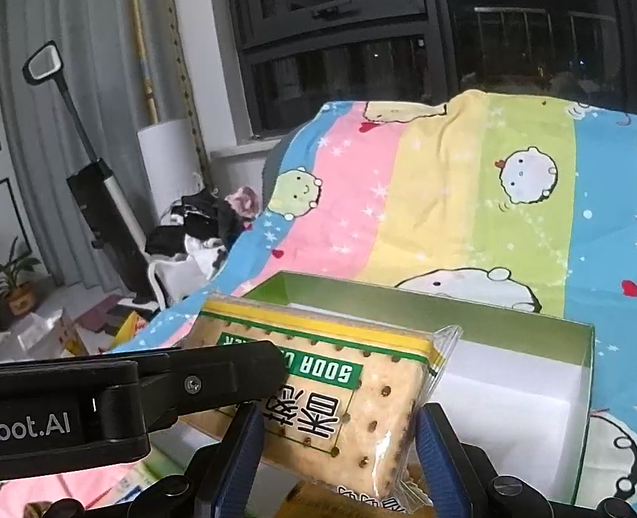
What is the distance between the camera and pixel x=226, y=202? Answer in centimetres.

65.2 centimetres or so.

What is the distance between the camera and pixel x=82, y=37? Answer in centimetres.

118.9 centimetres or so.

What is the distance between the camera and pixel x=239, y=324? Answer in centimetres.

14.8 centimetres or so.

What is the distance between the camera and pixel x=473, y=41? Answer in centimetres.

95.3 centimetres or so.

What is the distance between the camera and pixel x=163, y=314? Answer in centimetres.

43.9 centimetres or so.

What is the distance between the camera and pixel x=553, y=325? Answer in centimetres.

22.4 centimetres or so.

